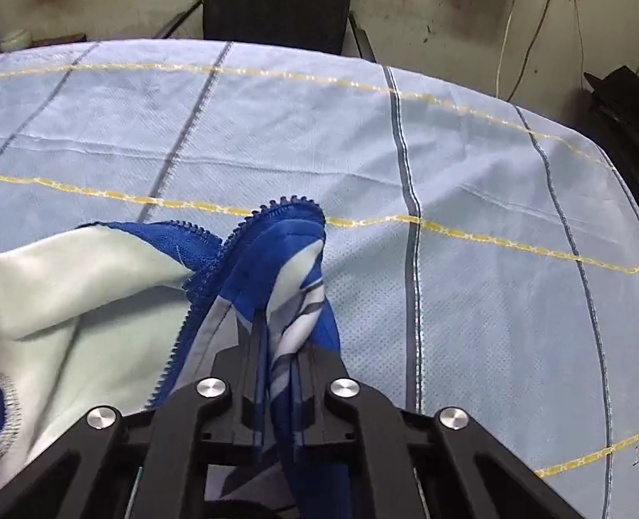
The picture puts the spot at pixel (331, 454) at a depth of 7cm.
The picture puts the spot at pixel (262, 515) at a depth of 9cm.
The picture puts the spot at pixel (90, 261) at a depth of 11cm.
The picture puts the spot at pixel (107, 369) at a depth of 13cm.
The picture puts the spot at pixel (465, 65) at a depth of 95cm.
